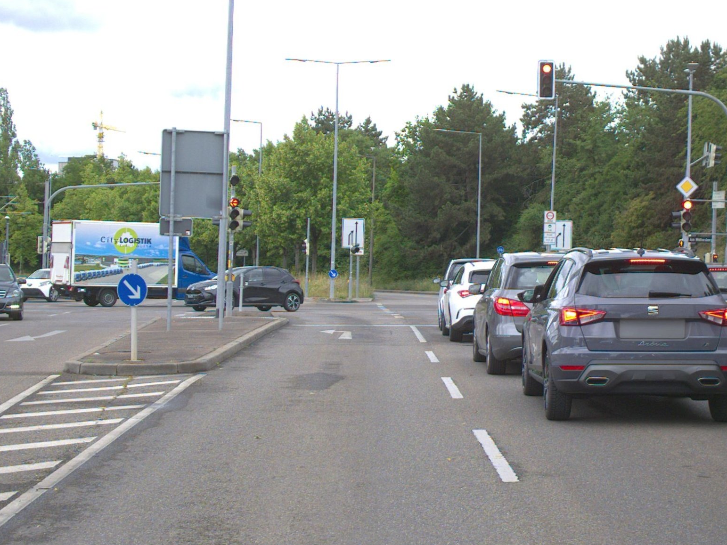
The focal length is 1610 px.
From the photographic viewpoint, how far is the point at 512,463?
11643mm

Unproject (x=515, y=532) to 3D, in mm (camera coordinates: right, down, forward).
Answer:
(831, 1412, 8812)

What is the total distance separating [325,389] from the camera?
1789 cm

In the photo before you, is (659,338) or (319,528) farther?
(659,338)

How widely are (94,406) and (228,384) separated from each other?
9.11 ft

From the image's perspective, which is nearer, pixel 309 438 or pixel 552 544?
pixel 552 544

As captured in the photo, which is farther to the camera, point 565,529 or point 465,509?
point 465,509

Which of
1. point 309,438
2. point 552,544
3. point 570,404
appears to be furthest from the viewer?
point 570,404

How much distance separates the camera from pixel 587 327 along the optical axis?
13.8 m

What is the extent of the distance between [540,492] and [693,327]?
153 inches

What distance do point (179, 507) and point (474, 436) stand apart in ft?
13.8

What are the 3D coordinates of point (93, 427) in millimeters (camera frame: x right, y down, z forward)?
(-2290, 1312, 13759)

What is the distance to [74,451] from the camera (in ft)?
39.8

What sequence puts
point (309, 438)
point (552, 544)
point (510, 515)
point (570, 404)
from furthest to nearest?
point (570, 404) > point (309, 438) > point (510, 515) > point (552, 544)

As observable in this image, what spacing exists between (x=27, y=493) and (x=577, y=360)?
17.7 ft

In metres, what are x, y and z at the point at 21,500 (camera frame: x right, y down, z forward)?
(-2.07, 1.37, 9.80)

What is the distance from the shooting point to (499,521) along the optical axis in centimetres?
915

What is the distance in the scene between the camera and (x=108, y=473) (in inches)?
433

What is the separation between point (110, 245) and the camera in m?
62.5

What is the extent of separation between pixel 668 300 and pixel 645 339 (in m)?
0.38

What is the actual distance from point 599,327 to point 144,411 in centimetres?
444

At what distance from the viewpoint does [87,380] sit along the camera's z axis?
18897mm

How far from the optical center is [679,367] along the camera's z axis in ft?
44.6
